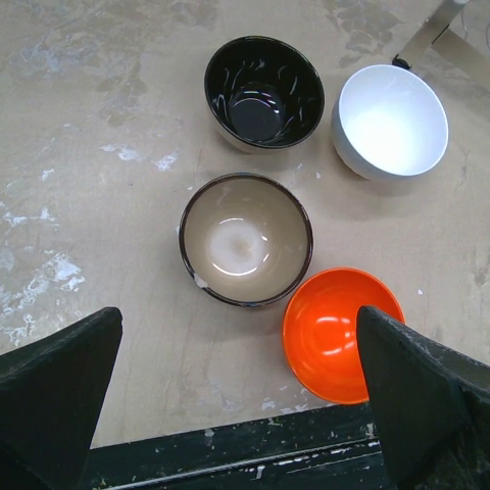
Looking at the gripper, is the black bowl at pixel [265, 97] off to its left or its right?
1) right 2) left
1)
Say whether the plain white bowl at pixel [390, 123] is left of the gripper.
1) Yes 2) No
2)
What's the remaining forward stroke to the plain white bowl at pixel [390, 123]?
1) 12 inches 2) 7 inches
1)
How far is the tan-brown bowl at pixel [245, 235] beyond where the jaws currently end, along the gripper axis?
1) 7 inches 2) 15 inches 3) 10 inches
1)
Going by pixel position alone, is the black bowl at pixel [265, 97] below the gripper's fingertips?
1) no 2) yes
1)
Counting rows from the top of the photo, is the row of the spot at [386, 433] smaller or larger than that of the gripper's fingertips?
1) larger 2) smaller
1)
